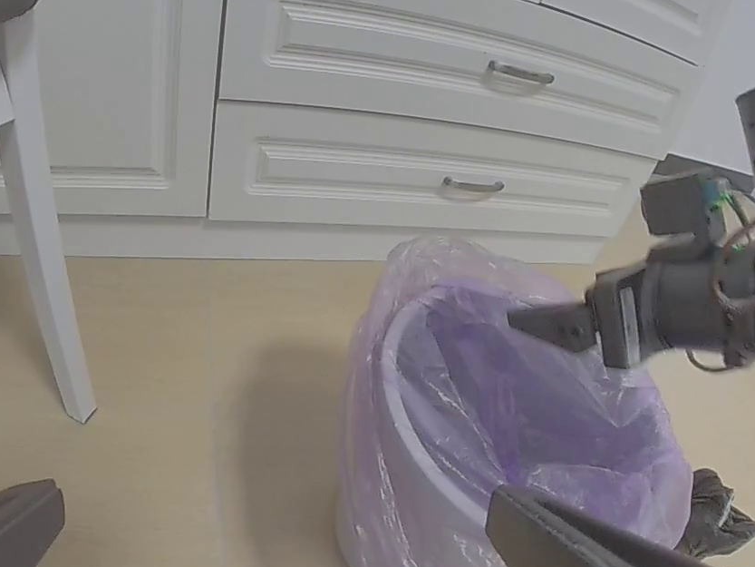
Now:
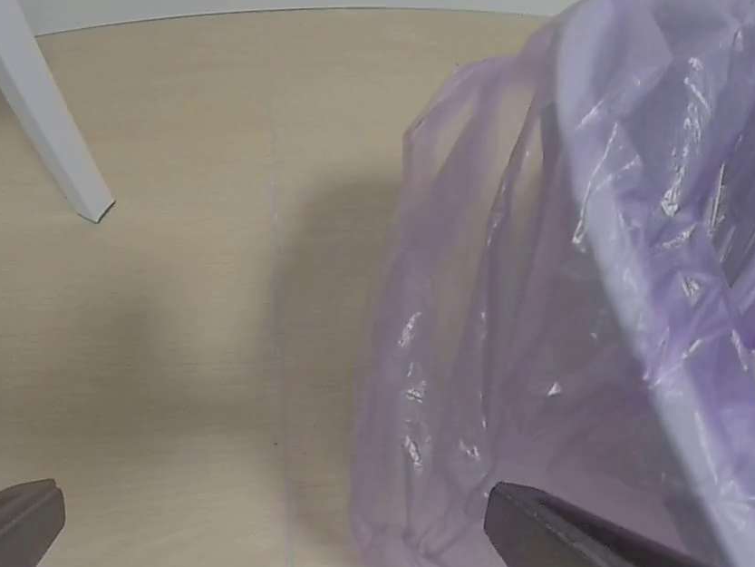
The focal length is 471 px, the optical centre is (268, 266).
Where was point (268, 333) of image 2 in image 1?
[213, 507]
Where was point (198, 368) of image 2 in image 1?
[165, 532]
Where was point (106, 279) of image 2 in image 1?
[93, 467]
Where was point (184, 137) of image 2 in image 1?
[147, 362]
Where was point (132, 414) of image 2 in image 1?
[118, 563]
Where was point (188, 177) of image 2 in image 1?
[152, 393]
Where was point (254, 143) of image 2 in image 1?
[198, 370]
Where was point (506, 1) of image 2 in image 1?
[382, 254]
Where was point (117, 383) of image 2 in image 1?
[106, 542]
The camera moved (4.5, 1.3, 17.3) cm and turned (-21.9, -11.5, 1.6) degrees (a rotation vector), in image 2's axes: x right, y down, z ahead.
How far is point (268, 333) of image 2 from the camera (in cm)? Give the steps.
Match in image 1: (213, 507)
Lens distortion: too large to triangulate
Estimated depth ≈ 32.5 cm
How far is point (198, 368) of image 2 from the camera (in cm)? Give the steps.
Match in image 1: (165, 532)
Lens distortion: too large to triangulate
Estimated depth ≈ 31.4 cm
